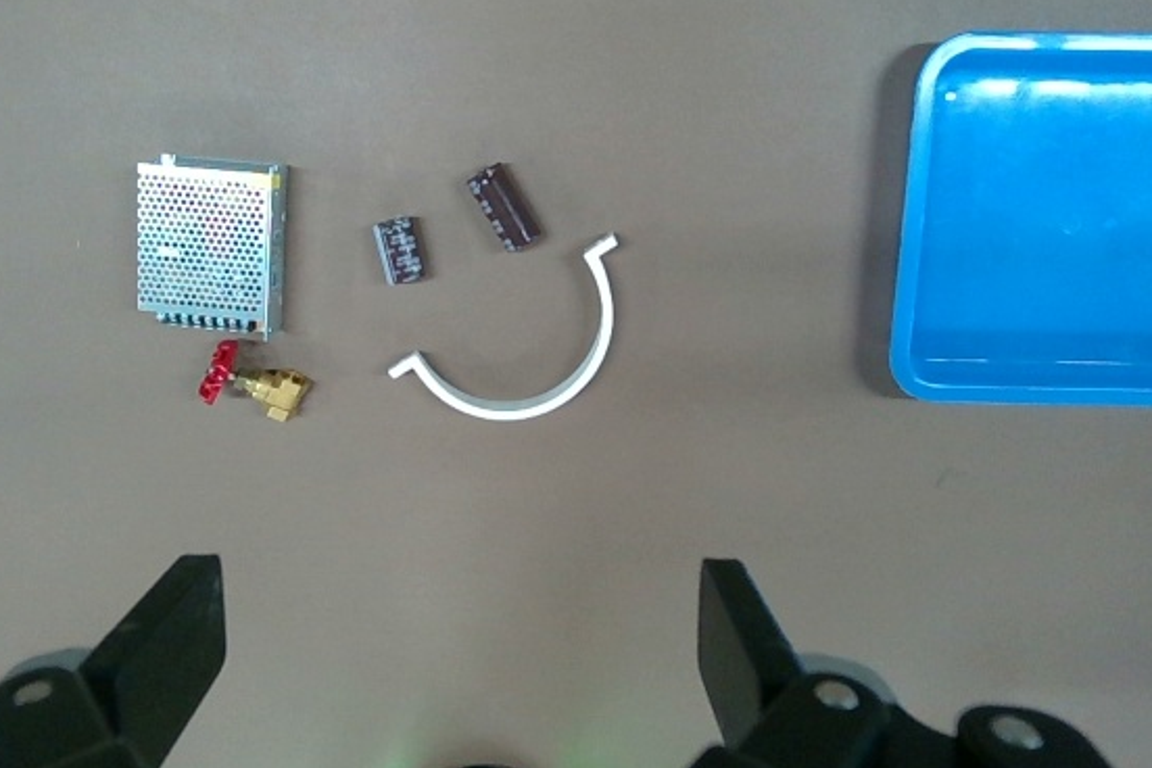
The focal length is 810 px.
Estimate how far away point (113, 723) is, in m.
0.11
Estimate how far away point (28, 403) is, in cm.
65.6
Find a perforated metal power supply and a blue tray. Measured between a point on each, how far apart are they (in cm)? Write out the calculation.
Perforated metal power supply: pixel (209, 213), depth ≈ 58.6 cm
Blue tray: pixel (1036, 255), depth ≈ 60.4 cm
Difference across the image ≈ 61.5 cm
Depth difference = 60.4 − 58.6 = 1.8 cm
Total distance = √(difference across the image² + depth difference²) = √(61.5² + 1.8²) = 61.5 cm
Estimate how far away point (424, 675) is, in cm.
68.8
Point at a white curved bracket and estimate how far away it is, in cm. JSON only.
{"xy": [531, 408], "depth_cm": 62.0}
